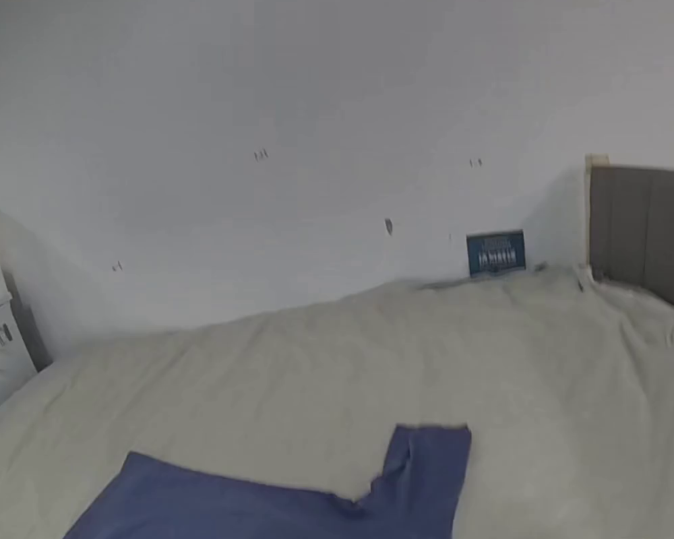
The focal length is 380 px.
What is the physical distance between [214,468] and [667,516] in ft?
1.848

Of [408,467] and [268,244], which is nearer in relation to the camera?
[408,467]

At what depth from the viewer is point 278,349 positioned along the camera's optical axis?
834 mm

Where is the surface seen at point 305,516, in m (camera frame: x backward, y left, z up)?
(-0.358, 0.046, -0.262)

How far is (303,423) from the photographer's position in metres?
0.531

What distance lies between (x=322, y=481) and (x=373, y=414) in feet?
0.444

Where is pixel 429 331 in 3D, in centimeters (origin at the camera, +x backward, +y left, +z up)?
(-72.9, -17.9, -11.9)

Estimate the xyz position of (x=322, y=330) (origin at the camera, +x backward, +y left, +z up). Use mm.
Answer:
(-874, 34, -137)

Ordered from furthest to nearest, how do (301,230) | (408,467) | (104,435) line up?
(301,230)
(104,435)
(408,467)

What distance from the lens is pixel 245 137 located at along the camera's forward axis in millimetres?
1132

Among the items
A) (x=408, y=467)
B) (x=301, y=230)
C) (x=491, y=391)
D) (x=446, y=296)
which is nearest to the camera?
(x=408, y=467)

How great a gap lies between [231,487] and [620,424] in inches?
19.84

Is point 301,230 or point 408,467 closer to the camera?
point 408,467

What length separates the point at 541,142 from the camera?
0.992 metres

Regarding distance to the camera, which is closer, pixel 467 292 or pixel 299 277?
pixel 467 292

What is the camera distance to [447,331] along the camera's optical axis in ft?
2.320

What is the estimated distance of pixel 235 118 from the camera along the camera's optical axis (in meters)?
1.122

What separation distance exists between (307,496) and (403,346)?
36.3 cm

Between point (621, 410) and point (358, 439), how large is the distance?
35.1 centimetres

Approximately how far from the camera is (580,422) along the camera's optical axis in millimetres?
371

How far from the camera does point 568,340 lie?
55.3 centimetres

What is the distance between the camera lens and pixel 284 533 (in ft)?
1.115

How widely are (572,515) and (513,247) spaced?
36.48 inches
